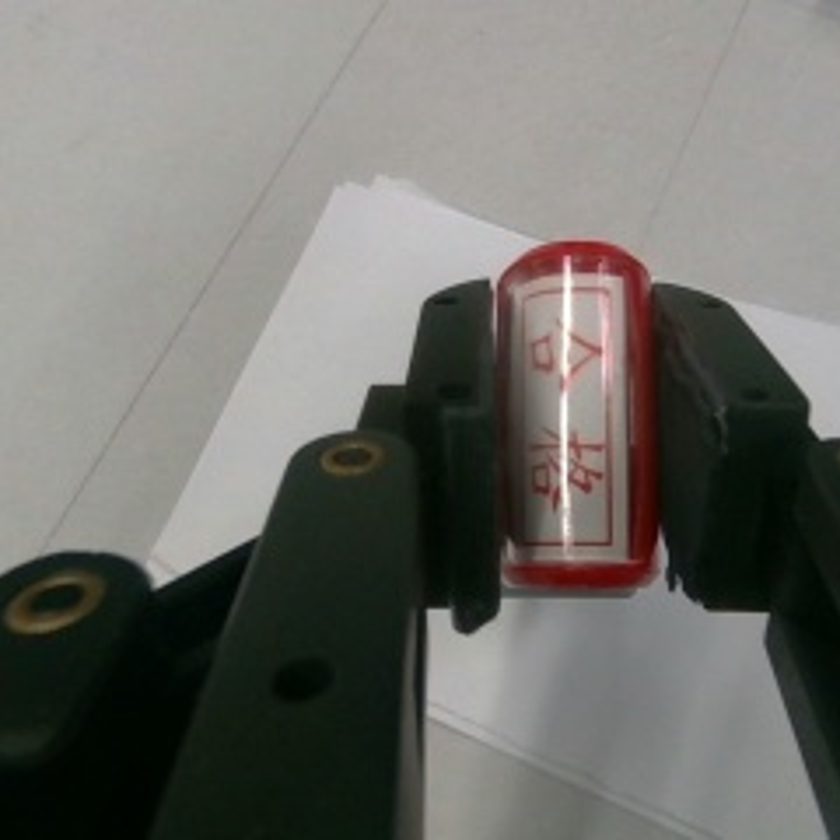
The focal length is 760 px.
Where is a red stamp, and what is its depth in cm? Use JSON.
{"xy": [579, 421], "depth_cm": 10.1}
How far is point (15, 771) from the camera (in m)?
0.05
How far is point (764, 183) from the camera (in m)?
0.18
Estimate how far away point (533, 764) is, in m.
0.14
